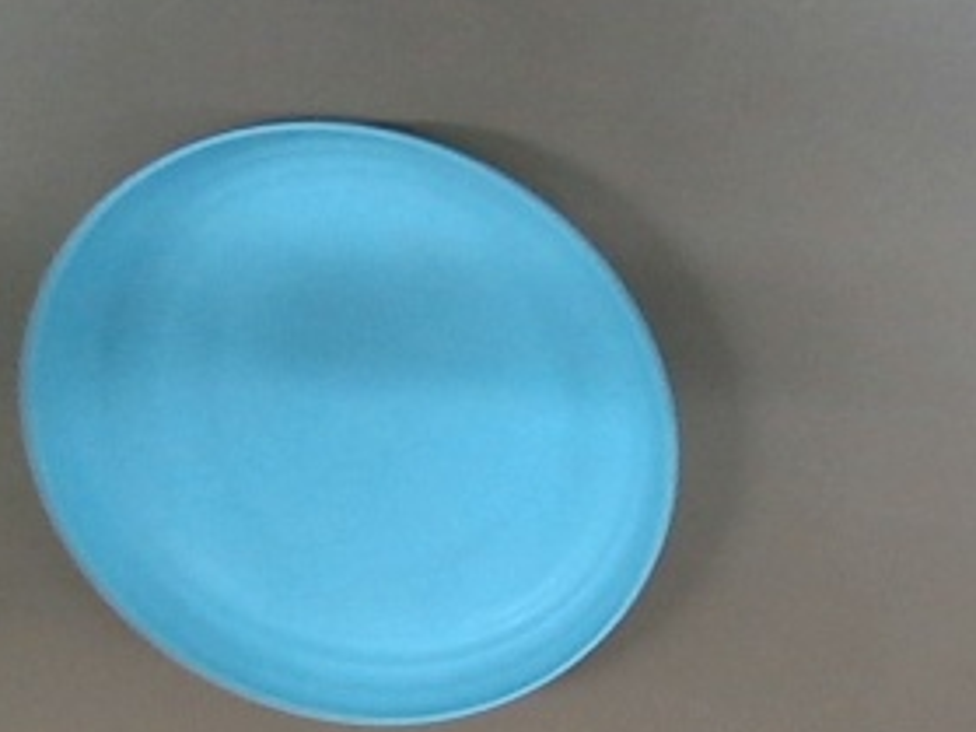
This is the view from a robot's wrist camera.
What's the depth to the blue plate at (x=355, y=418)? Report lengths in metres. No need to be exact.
~0.43 m
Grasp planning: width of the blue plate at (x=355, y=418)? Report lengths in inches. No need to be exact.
~8 in
